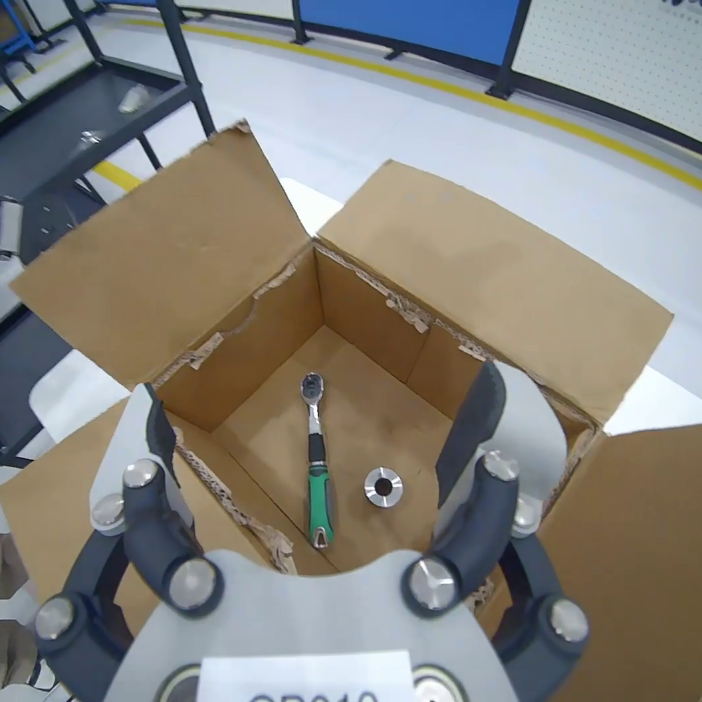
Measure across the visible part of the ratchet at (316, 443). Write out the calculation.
Physical size ≈ 19.1 cm
Edge pixels: (313, 373), (321, 549)
Size in pixels = √((321 - 313)² + (549 - 373)²) = 176 px
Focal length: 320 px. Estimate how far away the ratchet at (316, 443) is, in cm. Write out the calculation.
Distance from the camera = focal length · physical size / size in pixels = 320 · 19.1 / 176 = 34.7 cm
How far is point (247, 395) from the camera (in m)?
0.424
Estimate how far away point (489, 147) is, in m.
1.552
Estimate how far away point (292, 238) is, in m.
0.320
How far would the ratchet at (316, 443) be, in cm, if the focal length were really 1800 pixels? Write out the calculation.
Distance from the camera = focal length · physical size / size in pixels = 1800 · 19.1 / 176 = 195.3 cm
